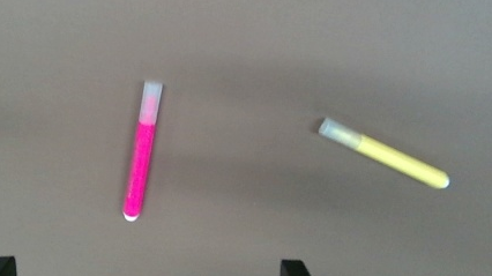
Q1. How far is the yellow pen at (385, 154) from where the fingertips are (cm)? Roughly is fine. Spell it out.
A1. Thirty-one centimetres

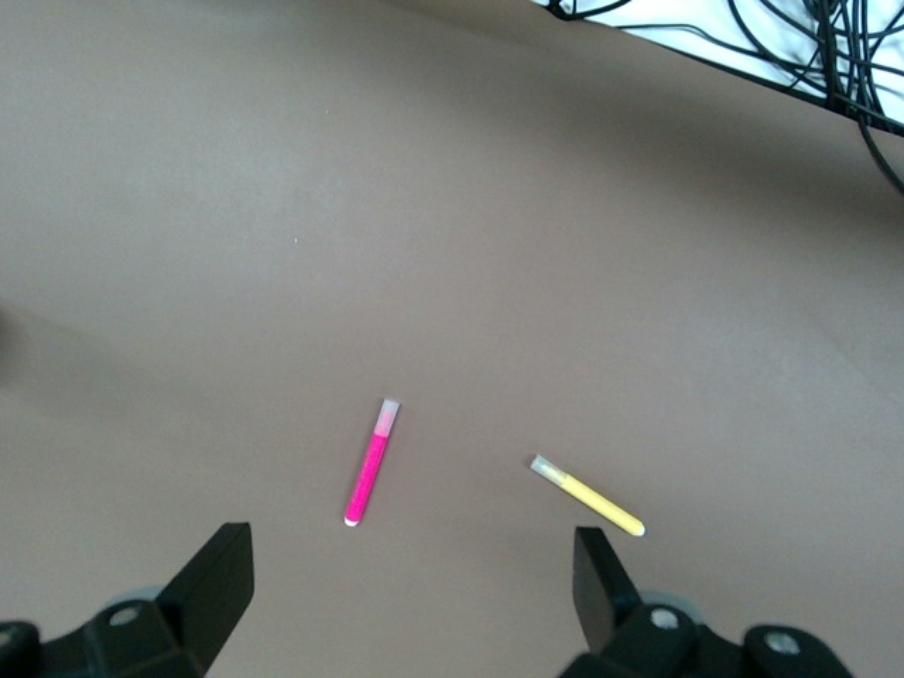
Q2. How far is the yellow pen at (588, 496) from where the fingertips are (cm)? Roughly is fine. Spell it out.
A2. Forty-two centimetres

